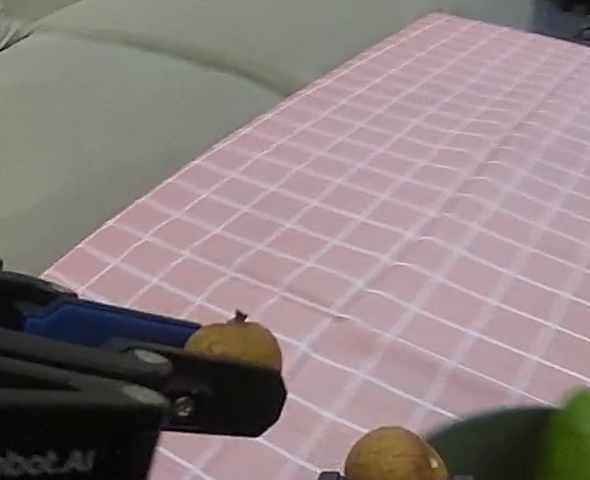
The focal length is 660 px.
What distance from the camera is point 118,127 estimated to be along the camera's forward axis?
2.426 feet

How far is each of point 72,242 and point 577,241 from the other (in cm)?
44.4

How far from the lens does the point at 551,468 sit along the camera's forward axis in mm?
262

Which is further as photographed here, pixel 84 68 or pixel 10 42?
pixel 10 42

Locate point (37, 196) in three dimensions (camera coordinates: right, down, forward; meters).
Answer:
(-0.260, -0.050, 0.633)

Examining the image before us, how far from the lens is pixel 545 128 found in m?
0.696

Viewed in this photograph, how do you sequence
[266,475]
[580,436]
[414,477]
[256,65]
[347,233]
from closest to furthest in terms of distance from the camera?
[414,477], [580,436], [266,475], [347,233], [256,65]

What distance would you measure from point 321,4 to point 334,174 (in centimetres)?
53.4

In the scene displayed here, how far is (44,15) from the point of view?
46.58 inches

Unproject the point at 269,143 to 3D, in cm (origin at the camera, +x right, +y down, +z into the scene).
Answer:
(-2.8, -9.9, 67.9)

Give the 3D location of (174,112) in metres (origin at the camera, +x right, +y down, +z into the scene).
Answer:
(-0.144, -0.152, 0.771)

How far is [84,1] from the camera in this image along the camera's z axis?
1.177 metres

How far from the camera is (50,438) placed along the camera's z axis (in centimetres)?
8.9

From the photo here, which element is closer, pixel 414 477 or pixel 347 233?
pixel 414 477

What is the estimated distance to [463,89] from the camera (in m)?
0.780

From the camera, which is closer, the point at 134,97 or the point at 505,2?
the point at 134,97

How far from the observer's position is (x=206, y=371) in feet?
0.441

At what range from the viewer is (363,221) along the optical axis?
560mm

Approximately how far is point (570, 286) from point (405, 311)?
0.445ft

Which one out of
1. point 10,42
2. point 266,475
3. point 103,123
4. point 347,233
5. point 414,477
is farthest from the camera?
point 10,42

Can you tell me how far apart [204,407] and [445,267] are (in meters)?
0.399

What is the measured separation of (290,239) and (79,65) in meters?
0.527

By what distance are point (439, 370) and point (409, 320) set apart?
0.051 metres
